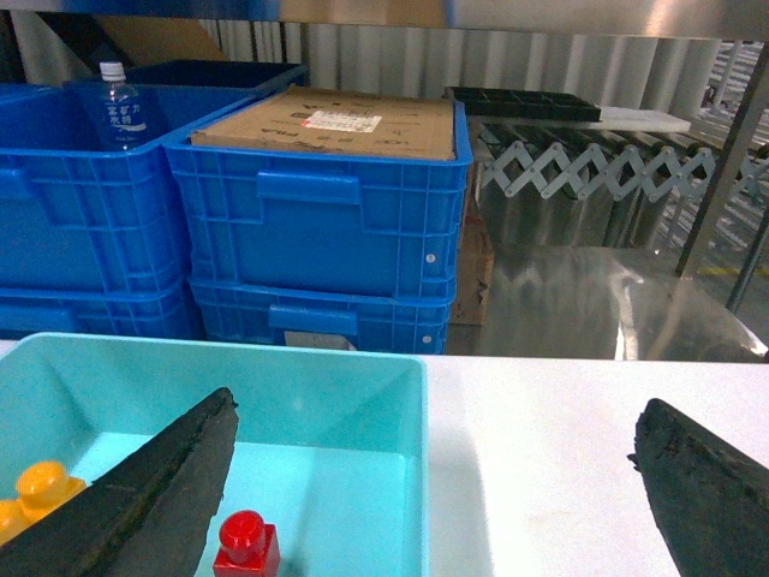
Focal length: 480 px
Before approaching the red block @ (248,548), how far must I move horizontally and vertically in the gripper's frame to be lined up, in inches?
left: 3.7in, then down: 7.8in
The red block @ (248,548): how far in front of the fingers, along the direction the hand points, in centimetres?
9.2cm
